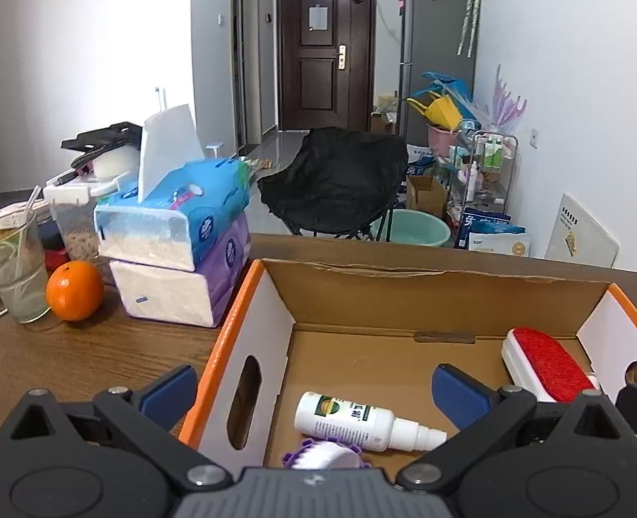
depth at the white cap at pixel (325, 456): 7.1 in
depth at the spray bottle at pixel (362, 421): 8.2 in
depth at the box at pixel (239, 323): 9.0 in
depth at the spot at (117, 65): 85.6 in
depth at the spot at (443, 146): 91.6 in
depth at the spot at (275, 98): 168.5 in
